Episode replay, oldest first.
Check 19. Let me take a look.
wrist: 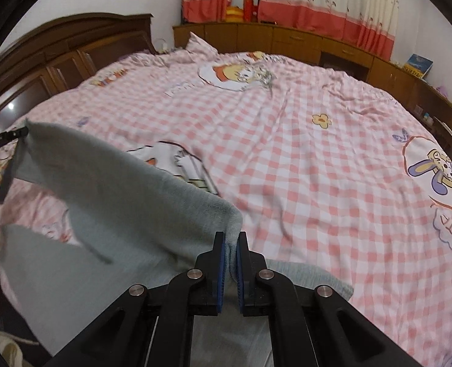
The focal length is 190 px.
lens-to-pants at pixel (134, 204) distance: 155 millimeters
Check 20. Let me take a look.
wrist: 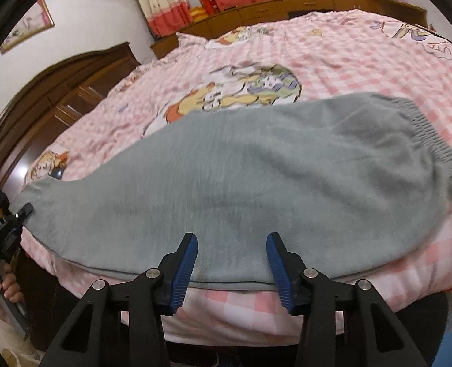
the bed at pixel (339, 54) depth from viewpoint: 264 millimeters
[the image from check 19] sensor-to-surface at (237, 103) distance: 445 millimeters
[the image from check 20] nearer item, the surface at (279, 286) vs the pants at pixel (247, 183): the surface at (279, 286)
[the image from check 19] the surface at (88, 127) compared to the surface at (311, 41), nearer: the surface at (88, 127)
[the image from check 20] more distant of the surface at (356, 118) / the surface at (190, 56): the surface at (190, 56)
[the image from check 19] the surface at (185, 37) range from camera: 1689 millimeters
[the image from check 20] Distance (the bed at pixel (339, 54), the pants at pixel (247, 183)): 357 millimeters
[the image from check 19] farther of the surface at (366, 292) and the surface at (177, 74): the surface at (177, 74)
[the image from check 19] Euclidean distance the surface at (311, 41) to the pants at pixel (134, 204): 2157 millimeters
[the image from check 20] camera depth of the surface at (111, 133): 479 millimeters
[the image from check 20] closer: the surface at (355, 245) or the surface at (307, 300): the surface at (307, 300)
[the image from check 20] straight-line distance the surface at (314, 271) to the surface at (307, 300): 16 millimeters
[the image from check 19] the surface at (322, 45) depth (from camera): 1366 millimeters
